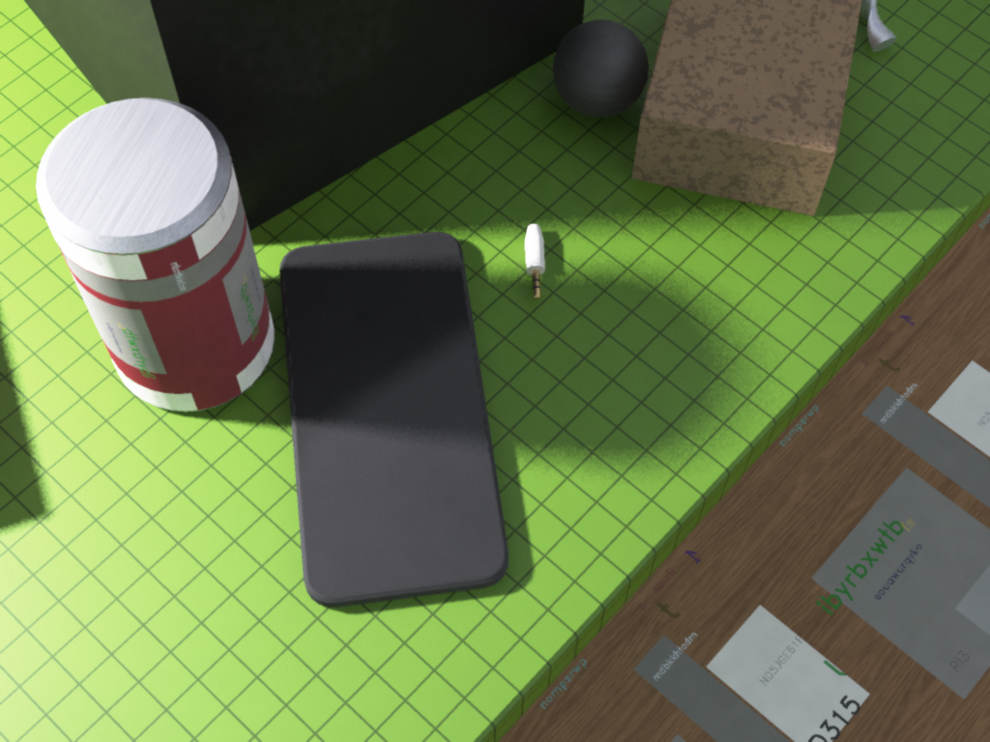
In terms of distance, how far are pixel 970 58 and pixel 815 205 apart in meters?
0.125

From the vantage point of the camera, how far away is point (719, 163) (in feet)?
1.984

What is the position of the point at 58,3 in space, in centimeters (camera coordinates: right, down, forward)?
(-18.9, -15.9, 61.2)

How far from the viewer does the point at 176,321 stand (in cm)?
50.8

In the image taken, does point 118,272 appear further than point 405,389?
No

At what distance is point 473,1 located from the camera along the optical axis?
59.5 centimetres

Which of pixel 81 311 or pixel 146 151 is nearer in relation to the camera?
pixel 146 151

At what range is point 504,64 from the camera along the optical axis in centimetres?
64.5

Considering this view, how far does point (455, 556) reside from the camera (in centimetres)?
53.3

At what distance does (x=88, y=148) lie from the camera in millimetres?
483

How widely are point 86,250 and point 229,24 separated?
103 mm

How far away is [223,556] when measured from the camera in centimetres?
54.1

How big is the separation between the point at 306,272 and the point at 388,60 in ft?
0.311

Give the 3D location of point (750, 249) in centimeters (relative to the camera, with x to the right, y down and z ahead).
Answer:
(11.1, -5.3, 61.1)

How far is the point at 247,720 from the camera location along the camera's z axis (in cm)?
51.1

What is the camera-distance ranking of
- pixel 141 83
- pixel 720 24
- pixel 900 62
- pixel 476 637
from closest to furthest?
pixel 476 637 → pixel 141 83 → pixel 720 24 → pixel 900 62

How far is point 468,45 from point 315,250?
0.370 ft
